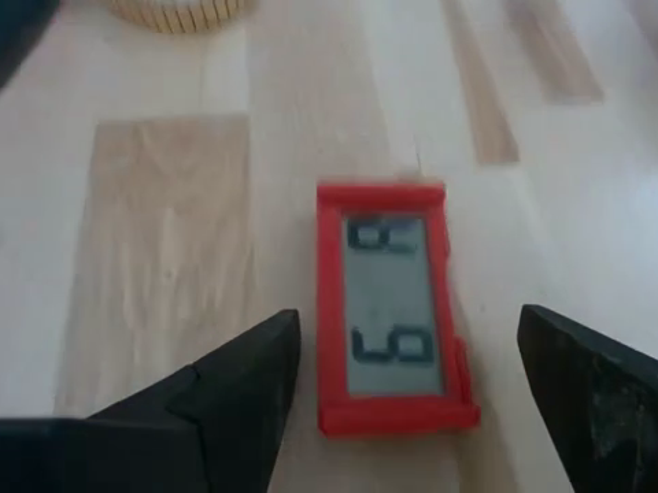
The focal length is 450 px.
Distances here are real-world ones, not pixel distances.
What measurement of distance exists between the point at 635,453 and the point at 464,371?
42 mm

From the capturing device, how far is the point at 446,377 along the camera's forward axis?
0.325ft

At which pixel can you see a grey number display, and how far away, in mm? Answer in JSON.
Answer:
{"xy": [392, 326], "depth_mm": 106}

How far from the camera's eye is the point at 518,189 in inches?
5.48

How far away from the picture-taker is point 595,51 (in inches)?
6.74

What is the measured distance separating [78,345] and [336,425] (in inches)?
2.67

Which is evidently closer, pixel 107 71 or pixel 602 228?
pixel 602 228

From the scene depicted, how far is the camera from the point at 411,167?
14.2 cm

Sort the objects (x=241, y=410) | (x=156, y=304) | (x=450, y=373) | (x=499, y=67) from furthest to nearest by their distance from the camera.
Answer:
(x=499, y=67), (x=156, y=304), (x=450, y=373), (x=241, y=410)

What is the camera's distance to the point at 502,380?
0.11 m

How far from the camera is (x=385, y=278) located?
111 millimetres

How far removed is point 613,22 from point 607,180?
0.291ft

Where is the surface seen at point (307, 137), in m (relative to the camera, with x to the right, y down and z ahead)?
(-0.007, -0.036, 0.147)

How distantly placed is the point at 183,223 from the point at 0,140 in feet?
0.21

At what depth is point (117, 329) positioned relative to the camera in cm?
11.7

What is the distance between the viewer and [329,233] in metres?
0.12

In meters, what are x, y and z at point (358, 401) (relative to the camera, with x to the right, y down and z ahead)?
(0.007, 0.034, 0.097)

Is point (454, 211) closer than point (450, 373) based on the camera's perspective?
No
